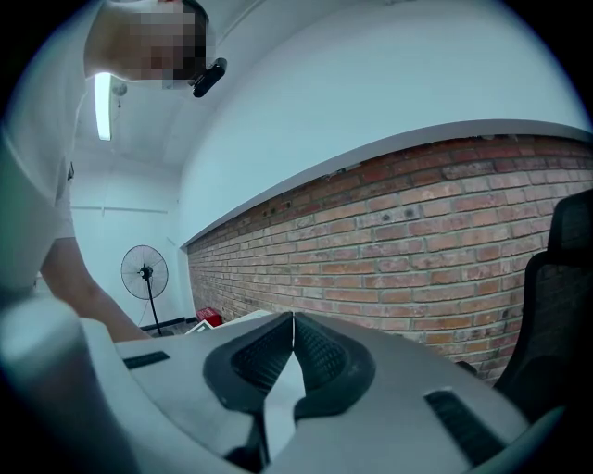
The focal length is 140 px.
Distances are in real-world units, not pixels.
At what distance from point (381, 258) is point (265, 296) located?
0.69 metres

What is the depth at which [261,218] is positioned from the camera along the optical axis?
0.85 metres

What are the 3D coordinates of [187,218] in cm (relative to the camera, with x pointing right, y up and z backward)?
(-143.9, 27.1, -156.2)

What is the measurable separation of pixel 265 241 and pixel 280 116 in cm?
69.8

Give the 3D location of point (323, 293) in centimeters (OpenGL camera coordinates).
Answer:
(12.0, -24.4, -59.8)

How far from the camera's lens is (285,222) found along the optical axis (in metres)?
0.74

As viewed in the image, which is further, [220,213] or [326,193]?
[220,213]

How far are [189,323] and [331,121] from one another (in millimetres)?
3110

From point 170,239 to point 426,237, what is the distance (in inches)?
119.93

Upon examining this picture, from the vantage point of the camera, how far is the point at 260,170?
25.79 inches

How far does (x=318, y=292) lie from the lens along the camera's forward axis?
0.61 metres

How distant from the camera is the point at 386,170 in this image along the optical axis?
444 mm

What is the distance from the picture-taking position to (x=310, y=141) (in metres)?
0.48

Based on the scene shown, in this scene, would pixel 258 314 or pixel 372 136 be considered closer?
pixel 372 136

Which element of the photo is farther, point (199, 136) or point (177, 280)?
point (177, 280)

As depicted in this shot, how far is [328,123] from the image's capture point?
43.3cm

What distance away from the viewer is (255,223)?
891 mm

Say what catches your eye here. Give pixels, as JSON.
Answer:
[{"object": "fan", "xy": [145, 273]}]
